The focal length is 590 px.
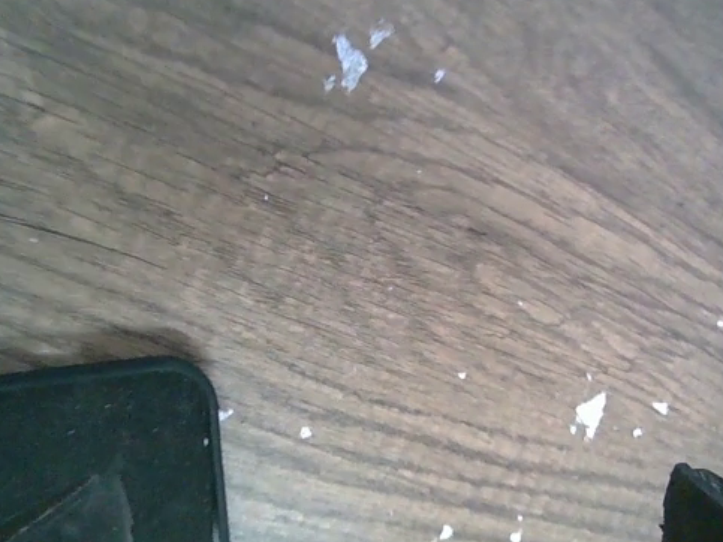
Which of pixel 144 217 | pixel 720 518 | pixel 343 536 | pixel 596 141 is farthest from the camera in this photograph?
pixel 596 141

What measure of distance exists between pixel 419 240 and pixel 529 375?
70mm

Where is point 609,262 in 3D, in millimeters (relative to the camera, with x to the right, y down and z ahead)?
(101, -3, 234)

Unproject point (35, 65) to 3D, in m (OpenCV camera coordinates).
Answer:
(-0.081, -0.051, 0.151)

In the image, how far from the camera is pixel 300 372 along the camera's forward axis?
0.18 meters

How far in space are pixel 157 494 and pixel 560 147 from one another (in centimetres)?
18.1

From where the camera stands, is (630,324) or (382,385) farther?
(630,324)

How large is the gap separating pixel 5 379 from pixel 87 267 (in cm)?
3.3

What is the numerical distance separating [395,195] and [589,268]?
0.09 metres

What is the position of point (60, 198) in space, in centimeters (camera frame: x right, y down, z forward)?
(-7.7, -1.8, 15.4)

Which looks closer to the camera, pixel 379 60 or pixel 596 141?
pixel 379 60

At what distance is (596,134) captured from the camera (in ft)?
0.75

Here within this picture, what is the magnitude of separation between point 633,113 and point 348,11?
0.420 feet

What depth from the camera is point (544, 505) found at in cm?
22.4

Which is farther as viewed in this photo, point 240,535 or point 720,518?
point 240,535

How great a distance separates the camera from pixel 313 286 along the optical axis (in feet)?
0.60

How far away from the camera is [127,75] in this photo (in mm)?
160

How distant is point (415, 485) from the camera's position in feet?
0.66

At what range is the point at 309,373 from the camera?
0.599 feet

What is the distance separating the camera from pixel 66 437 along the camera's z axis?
5.96 inches

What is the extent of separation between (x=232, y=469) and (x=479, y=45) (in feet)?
0.53

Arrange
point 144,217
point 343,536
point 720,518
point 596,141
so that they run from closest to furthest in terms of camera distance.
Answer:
1. point 720,518
2. point 144,217
3. point 343,536
4. point 596,141

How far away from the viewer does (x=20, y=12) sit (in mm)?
150
